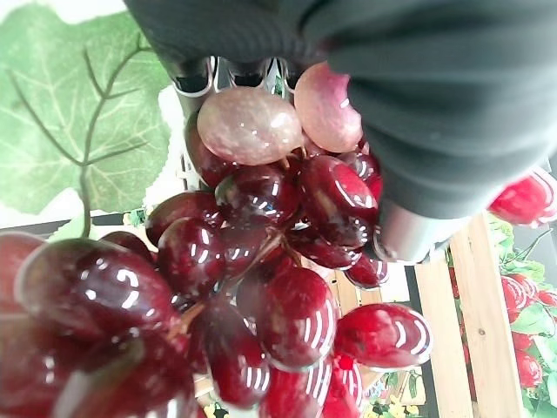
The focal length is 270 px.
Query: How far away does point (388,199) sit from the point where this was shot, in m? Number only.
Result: 0.071
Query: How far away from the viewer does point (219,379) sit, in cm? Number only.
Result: 7.5
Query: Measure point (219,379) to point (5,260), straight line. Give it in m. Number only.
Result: 0.066
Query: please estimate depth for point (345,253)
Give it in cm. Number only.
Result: 9.8
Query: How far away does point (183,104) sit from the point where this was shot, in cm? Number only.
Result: 9.4
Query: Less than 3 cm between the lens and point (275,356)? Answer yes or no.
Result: no
